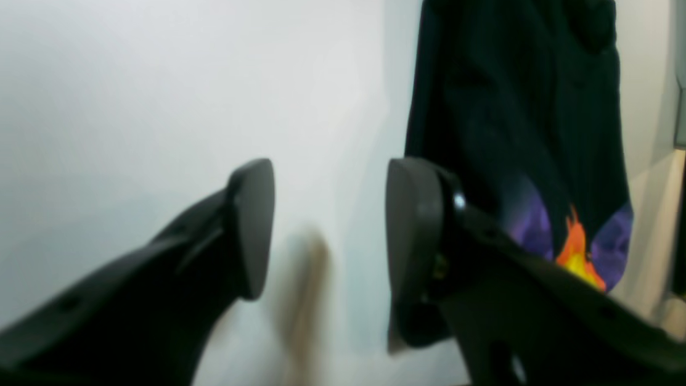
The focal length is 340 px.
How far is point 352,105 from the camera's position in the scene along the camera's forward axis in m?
0.16

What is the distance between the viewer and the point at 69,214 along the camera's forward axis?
105 millimetres

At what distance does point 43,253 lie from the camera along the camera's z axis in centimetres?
10.2

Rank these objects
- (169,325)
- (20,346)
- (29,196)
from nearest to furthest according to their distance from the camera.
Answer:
(20,346) → (169,325) → (29,196)

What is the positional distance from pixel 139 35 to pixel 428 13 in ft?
0.48

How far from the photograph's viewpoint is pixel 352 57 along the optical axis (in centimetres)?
16.1

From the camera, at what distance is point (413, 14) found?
0.593ft

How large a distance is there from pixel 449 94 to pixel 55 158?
0.600 feet

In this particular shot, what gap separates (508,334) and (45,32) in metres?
0.15

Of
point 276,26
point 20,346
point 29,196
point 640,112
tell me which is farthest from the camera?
point 640,112

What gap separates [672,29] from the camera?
0.48 metres

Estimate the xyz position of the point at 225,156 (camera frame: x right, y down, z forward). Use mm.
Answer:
(-46, -14, 132)

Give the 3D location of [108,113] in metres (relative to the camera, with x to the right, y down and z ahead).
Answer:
(-0.078, -0.026, 0.109)

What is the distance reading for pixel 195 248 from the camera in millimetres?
72

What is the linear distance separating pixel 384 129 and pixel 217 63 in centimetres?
8.6

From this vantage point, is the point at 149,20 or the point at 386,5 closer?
the point at 149,20

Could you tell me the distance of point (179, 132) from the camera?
0.399ft

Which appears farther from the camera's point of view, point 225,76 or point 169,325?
point 225,76

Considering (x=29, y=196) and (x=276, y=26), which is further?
(x=276, y=26)

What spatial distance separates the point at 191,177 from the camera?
0.13 metres

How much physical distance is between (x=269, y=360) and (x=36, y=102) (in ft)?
0.43

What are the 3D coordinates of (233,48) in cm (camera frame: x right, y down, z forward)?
(-4.3, -5.6, 13.0)

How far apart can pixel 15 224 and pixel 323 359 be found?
13.7 cm
